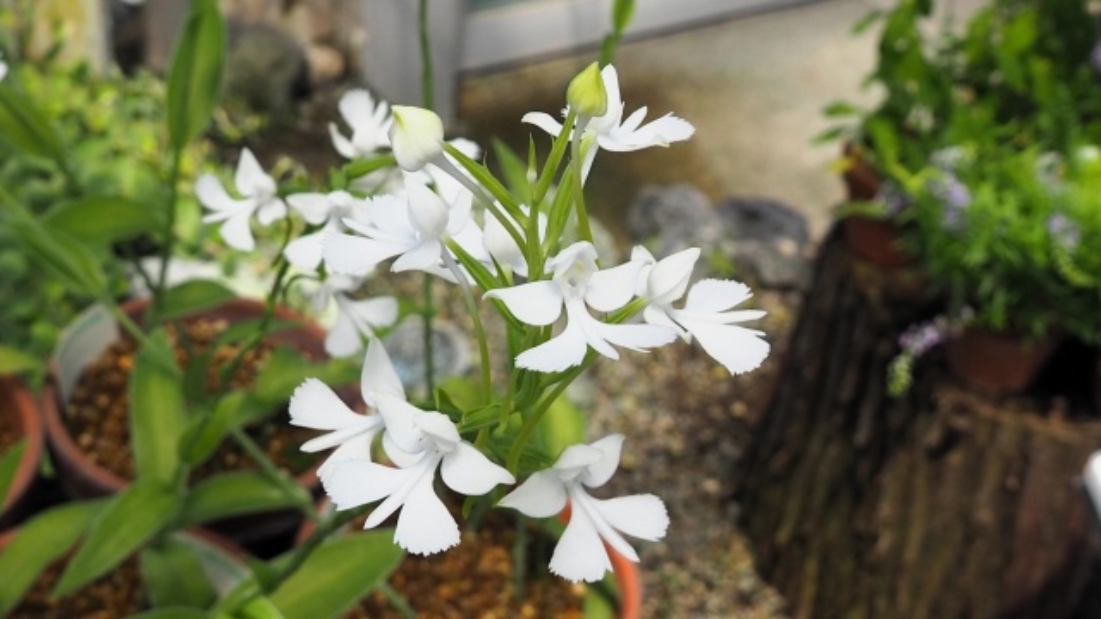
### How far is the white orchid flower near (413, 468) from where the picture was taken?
55.0 cm

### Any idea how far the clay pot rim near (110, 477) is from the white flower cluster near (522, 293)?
38.1 cm

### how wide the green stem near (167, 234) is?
0.4 cm

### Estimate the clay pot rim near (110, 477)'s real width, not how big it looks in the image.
13.7 cm

